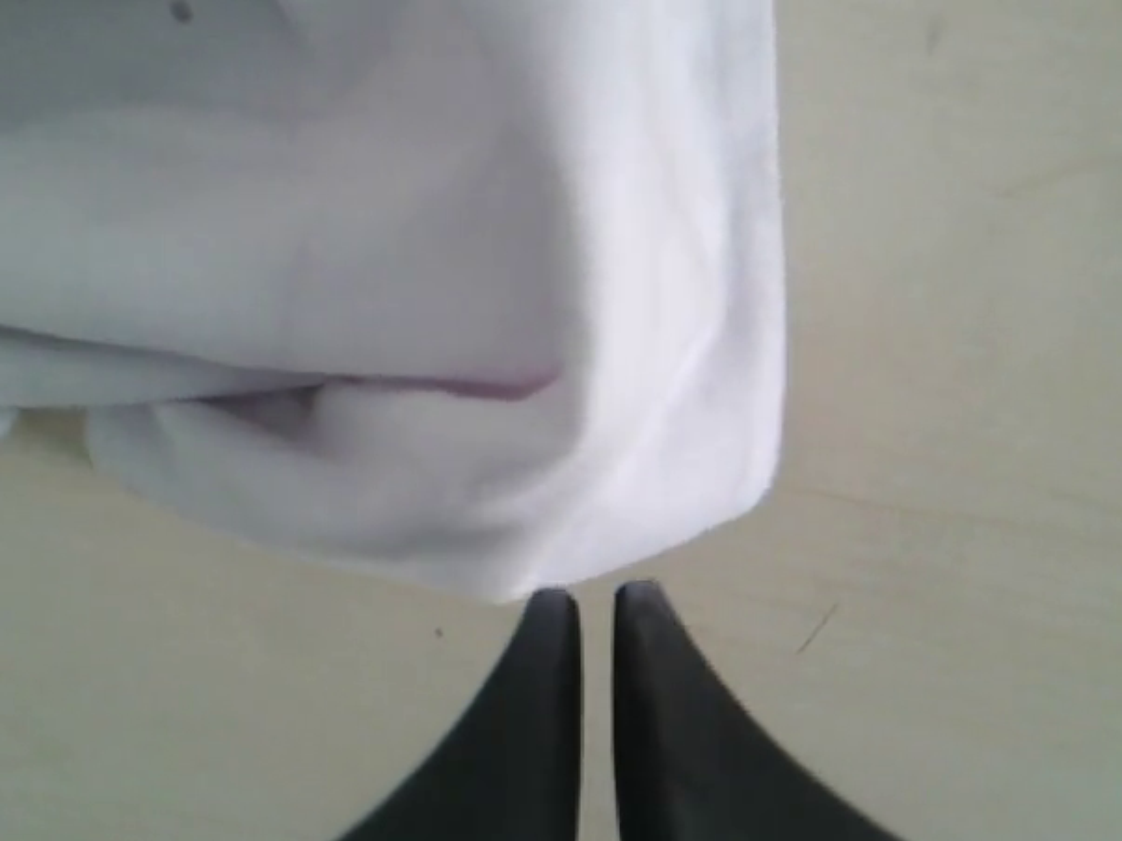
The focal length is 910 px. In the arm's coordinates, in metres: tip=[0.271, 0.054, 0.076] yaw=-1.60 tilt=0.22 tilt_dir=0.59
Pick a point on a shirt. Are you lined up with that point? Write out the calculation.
Shirt: pixel (466, 373)
Spot straight below the gripper: (628, 507)
Gap right in the picture: about -0.034 m
Gap up in the picture: about 0.027 m
Picture right, in the arm's axes = (cos(yaw), sin(yaw)) = (cos(-1.60), sin(-1.60)) = (-0.029, -1.000)
Picture up, in the arm's axes = (-sin(yaw), cos(yaw)) = (1.000, -0.029)
Move = gap right * picture right + gap up * picture up = -0.034 * (-0.029, -1.000) + 0.027 * (1.000, -0.029) = (0.028, 0.033) m
Goal = tip + move = (0.271, 0.054) + (0.028, 0.033) = (0.299, 0.087) m
Distance to move = sqrt(0.028^2 + 0.033^2) = 0.043 m
Lined up (within 0.02 m)? 0.043 >= 0.02, so no
